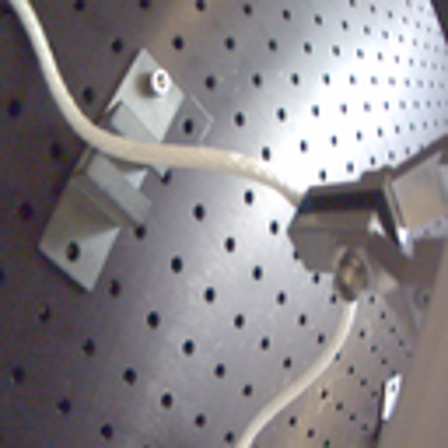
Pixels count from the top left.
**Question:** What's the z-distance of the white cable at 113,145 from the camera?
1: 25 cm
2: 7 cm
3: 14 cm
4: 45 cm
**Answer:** 3: 14 cm

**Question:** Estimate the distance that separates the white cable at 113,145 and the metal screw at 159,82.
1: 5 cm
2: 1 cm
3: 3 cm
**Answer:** 1: 5 cm

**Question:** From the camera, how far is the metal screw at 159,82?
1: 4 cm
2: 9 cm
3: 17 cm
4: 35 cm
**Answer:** 3: 17 cm

